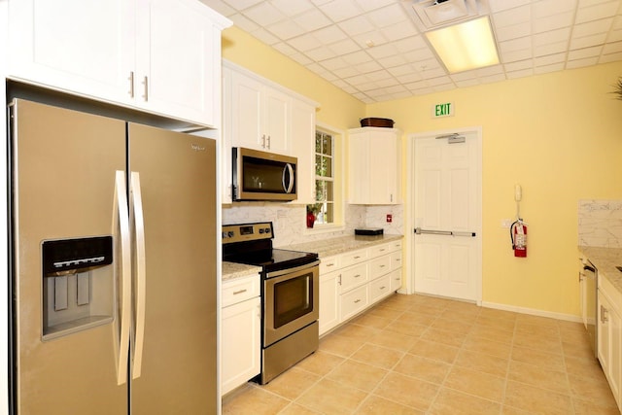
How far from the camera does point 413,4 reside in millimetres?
2617

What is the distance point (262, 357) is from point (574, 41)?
384 cm

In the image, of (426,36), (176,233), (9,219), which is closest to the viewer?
(9,219)

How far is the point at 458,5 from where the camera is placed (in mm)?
2594

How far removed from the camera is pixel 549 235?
4.02 metres

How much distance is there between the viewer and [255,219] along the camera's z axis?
3.28 meters

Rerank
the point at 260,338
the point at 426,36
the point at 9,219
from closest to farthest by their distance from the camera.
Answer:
the point at 9,219 < the point at 260,338 < the point at 426,36

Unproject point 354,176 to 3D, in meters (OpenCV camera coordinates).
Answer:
(0.59, -0.42, 4.79)

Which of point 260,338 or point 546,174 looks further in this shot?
point 546,174

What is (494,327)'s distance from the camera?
3.74 m

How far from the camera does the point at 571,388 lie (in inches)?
99.0

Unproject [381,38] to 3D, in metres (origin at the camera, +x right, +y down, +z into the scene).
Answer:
(0.64, -1.54, 3.19)

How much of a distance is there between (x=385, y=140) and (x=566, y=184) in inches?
83.1

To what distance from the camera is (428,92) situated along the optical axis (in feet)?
15.5

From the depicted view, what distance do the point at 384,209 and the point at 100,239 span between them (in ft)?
13.7

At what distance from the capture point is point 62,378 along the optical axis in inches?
53.4

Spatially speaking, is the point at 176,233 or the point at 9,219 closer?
the point at 9,219

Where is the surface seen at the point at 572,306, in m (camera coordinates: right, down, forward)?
(2.92, 1.11, 3.91)

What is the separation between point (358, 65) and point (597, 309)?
308cm

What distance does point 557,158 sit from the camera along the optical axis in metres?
3.98

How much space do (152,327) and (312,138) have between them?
2369 mm

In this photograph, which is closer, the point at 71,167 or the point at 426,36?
the point at 71,167

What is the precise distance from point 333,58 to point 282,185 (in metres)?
1.58
